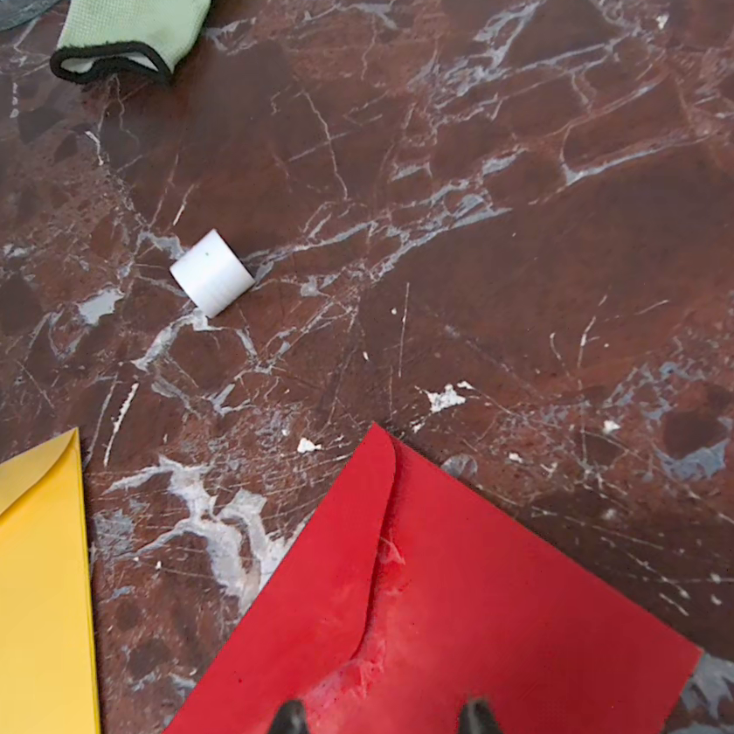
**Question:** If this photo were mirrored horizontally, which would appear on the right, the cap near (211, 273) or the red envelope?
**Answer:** the cap

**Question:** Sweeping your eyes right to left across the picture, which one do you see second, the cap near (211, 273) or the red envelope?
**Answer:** the cap

